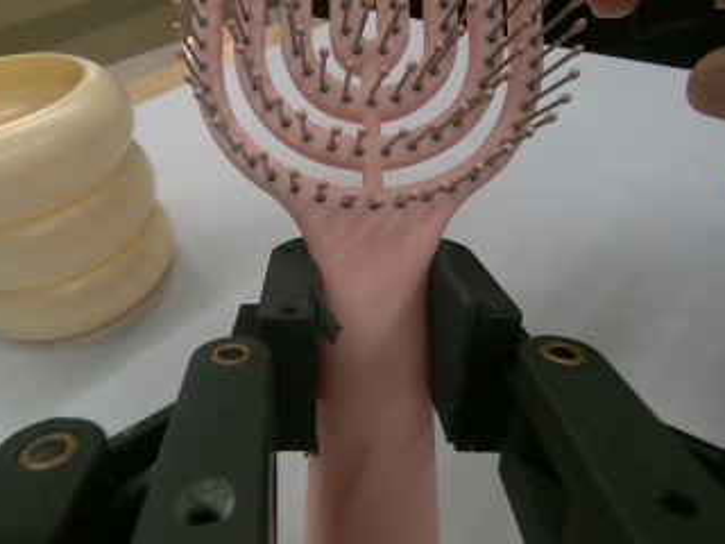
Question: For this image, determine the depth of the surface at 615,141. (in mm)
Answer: 328

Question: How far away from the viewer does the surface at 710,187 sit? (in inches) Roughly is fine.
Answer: 11

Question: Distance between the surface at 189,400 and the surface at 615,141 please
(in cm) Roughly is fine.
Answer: 34

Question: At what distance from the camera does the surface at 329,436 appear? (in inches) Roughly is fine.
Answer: 4

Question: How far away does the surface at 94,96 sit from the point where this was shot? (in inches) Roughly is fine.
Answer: 7

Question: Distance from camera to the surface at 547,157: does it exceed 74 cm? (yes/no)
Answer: No

